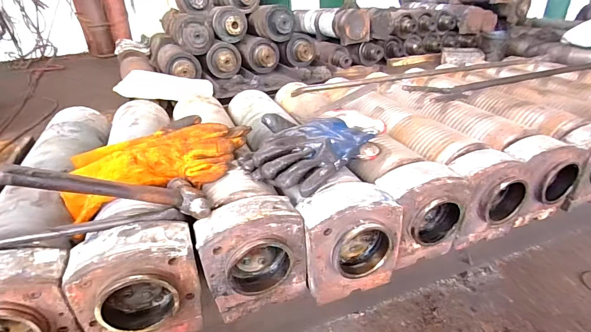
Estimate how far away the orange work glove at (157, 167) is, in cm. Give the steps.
Edges: (60, 194), (244, 137)
Real span ≈ 35.7 cm
Span in pixels = √((244 - 60)² + (194 - 137)²) = 193 px
Focal length ≈ 340 px
Depth = focal length · real span / span in pixels = 340 · 35.7 / 193 = 62.9 cm
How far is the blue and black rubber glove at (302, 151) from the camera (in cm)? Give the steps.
Edges: (239, 162), (383, 126)
Real span ≈ 28.8 cm
Span in pixels = √((383 - 239)² + (162 - 126)²) = 148 px
Depth = focal length · real span / span in pixels = 340 · 28.8 / 148 = 66.2 cm
